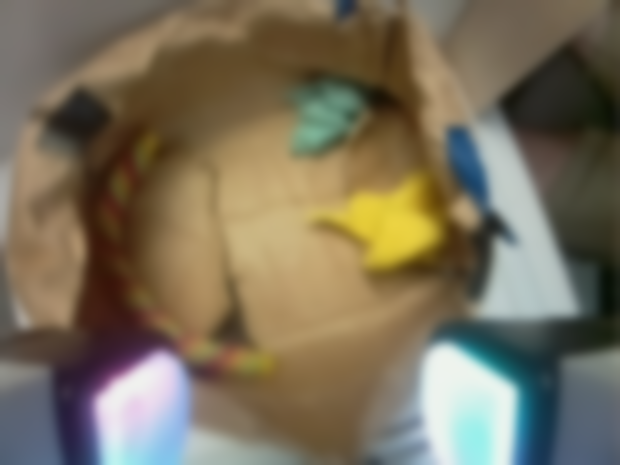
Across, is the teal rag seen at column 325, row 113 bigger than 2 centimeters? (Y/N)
Y
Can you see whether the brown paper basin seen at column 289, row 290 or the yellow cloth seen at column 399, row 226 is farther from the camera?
the brown paper basin
